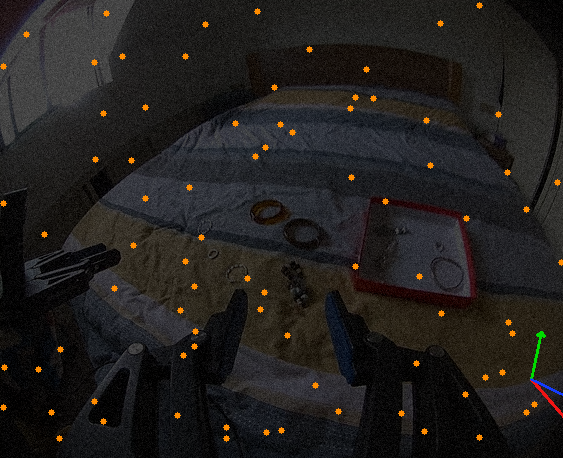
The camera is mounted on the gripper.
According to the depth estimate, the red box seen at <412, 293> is 0.271 metres from the camera.
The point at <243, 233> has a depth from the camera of 0.435 metres.
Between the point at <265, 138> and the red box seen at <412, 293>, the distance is 0.796 metres.
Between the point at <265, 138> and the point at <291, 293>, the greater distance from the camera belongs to the point at <265, 138>.
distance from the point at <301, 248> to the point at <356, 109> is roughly 1.135 metres
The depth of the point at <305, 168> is 0.599 metres.
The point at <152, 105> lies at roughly 1.226 metres from the camera.
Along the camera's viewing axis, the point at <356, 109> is 1.089 metres out.
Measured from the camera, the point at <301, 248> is 0.391 metres away.
